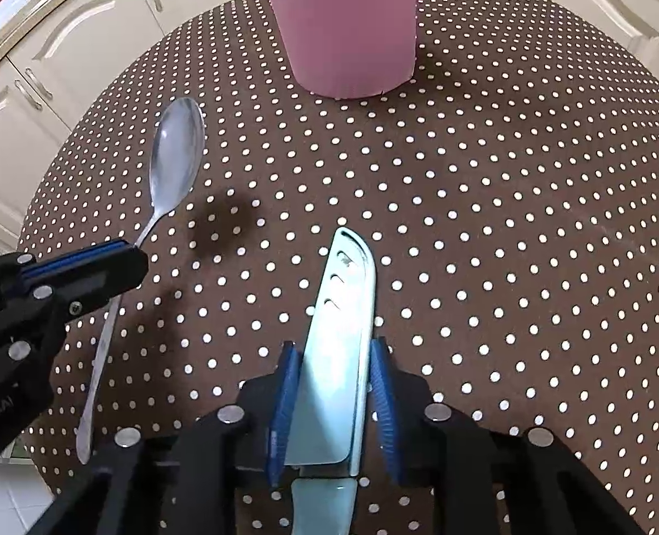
(1) What's the depth of the point at (x=606, y=150) in this frame (millimeters)?
Solution: About 157 millimetres
(2) what is distance of the point at (x=378, y=358) to the camera
I need it in millimeters.
Solution: About 108 millimetres
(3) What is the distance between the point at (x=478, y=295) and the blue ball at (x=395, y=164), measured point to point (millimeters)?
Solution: I don't see the blue ball anywhere in the frame.
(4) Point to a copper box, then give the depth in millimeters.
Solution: The camera can't see the copper box from here.
(5) Where in the image can you see a pale blue sheathed knife?
Solution: (x=337, y=331)
